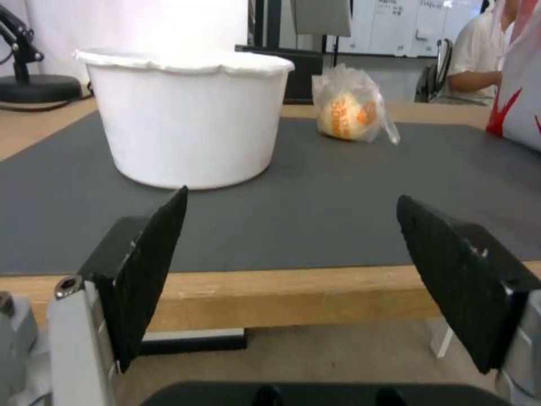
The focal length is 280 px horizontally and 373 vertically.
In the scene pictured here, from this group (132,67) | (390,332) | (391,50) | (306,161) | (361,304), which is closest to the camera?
(361,304)

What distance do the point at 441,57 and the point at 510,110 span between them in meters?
1.815

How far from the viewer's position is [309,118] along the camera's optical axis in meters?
0.574

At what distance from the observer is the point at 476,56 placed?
180.5 cm

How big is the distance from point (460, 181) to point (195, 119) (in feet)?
1.107

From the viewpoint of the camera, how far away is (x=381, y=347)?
1180 millimetres

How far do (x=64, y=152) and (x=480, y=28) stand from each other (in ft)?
7.617

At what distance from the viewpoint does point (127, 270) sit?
0.083m

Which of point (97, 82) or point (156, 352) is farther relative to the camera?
point (156, 352)

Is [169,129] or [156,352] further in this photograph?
[156,352]

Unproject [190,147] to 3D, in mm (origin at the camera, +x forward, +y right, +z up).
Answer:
(263, -78, 40)

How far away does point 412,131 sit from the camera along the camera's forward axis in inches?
21.54

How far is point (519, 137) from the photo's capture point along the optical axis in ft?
1.657

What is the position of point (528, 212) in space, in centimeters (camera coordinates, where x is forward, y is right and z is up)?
(30.2, 28.5, -0.8)

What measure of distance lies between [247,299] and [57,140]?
35.9cm

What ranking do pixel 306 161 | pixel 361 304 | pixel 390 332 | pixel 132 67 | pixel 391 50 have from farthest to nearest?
pixel 391 50
pixel 390 332
pixel 306 161
pixel 132 67
pixel 361 304

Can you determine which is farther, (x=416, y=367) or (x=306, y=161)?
(x=416, y=367)

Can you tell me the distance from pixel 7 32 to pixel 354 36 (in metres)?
2.744

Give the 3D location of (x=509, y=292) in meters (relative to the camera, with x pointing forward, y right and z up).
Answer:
(0.068, 0.059, -0.017)

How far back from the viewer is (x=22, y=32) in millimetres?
543

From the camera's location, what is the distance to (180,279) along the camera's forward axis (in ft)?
0.608

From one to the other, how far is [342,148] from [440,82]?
6.510 ft

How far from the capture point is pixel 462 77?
1.757m
